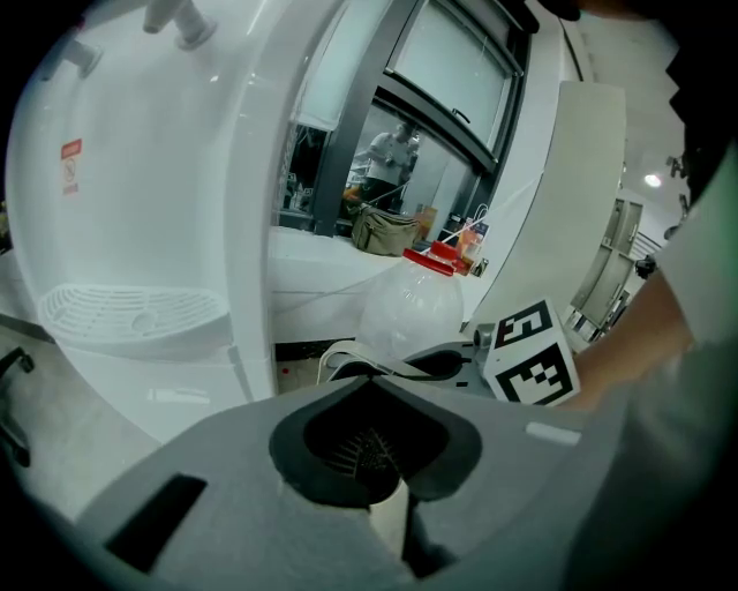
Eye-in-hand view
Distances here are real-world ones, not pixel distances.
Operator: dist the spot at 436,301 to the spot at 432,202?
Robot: about 96 cm
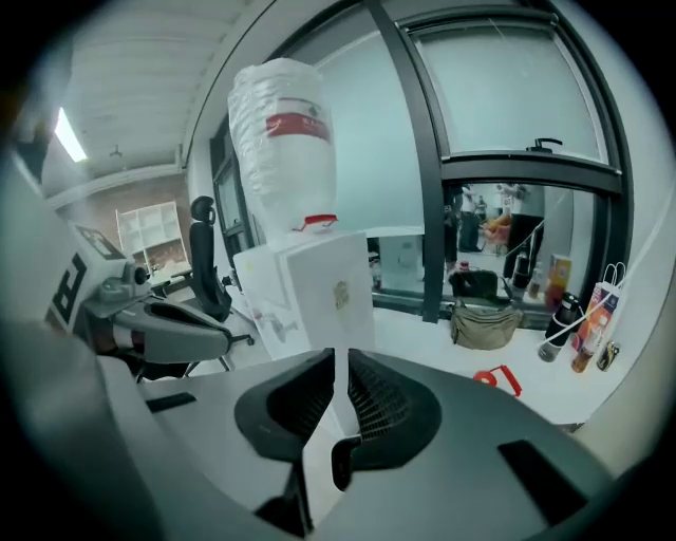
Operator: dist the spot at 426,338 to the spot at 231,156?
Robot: about 228 cm
